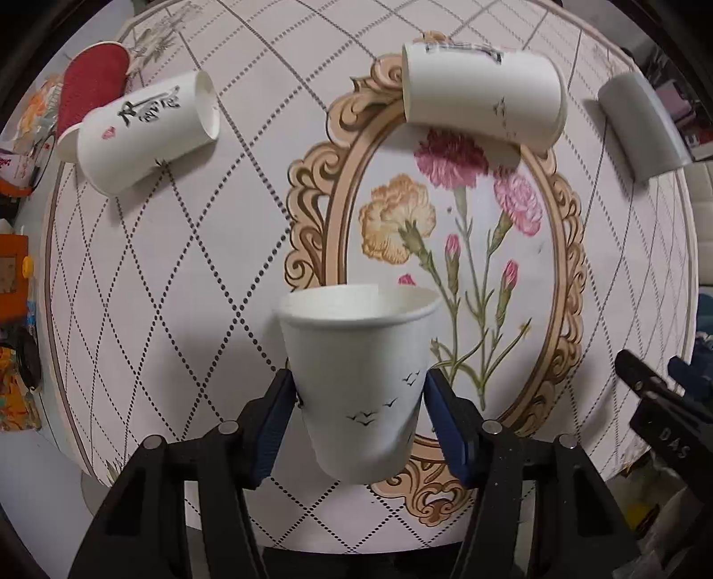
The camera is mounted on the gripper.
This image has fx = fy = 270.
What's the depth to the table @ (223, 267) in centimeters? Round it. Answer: 15
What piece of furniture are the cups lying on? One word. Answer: Table
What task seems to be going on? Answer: Picking up paper cups
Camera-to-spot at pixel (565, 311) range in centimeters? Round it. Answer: 16
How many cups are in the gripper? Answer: Just one
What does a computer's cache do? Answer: It keeps frequently used data close at hand so it can be accessed faster.
